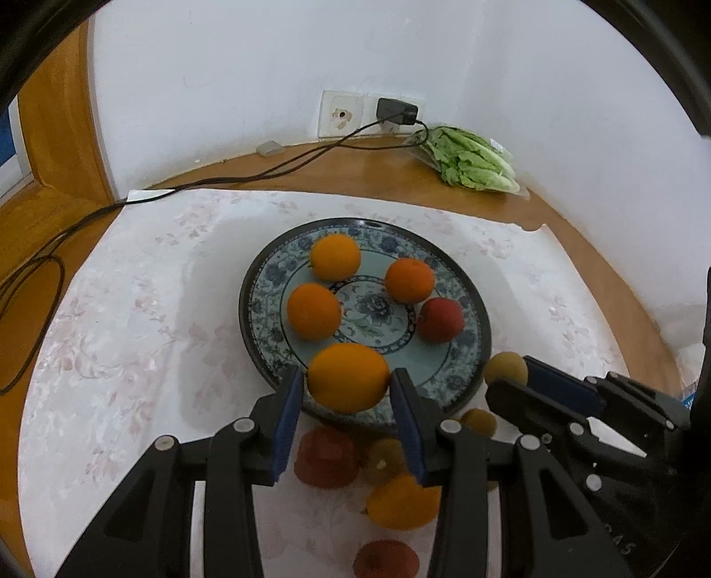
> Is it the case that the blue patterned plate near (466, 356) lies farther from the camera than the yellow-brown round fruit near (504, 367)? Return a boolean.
true
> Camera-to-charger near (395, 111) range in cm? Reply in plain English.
The camera is 37.9 cm from the charger near (395, 111).
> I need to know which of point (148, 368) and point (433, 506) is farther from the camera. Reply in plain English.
The farther one is point (148, 368).
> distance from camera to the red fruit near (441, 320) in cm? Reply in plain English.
Roughly 16.8 cm from the viewpoint.
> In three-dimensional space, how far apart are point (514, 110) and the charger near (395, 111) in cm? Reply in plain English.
Roughly 32.9 cm.
